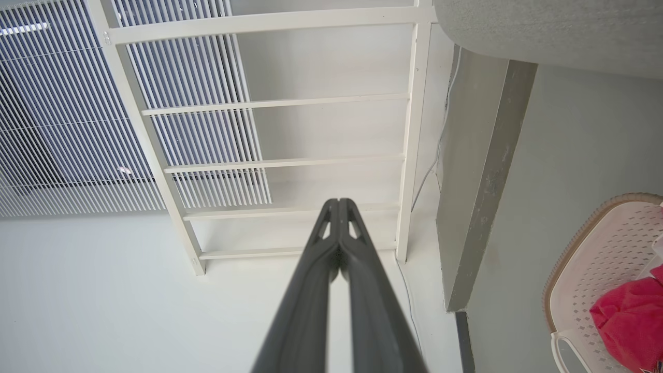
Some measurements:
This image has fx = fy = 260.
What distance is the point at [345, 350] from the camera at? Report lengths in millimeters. Approximately 940 millimeters.
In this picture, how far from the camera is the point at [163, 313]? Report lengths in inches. Close to 40.8 inches.
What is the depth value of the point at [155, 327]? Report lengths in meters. 1.019 meters or so.
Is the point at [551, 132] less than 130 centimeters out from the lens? yes
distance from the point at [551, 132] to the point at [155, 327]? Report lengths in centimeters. roughly 148.1 centimeters
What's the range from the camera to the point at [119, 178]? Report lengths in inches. 43.6 inches, roughly.
